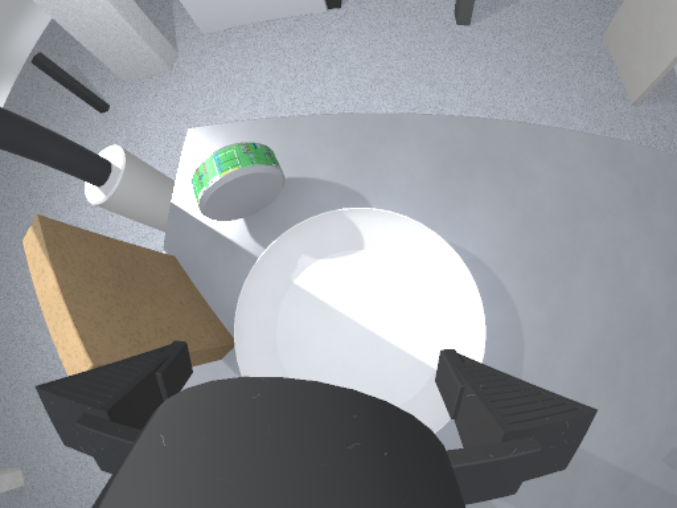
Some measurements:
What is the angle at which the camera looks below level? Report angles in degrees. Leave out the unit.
77
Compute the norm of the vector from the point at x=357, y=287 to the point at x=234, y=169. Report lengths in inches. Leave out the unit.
5.8
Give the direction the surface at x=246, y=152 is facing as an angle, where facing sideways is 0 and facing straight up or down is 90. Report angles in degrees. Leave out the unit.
52
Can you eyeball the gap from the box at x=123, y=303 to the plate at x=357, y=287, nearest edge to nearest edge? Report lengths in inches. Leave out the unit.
0.4
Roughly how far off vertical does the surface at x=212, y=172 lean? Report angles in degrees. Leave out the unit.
81
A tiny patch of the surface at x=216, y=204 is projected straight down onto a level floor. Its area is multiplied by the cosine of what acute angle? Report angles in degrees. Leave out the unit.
90
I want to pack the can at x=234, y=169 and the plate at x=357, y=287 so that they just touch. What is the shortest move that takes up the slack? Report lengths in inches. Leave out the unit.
1.7
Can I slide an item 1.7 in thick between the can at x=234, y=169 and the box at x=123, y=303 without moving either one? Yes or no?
yes
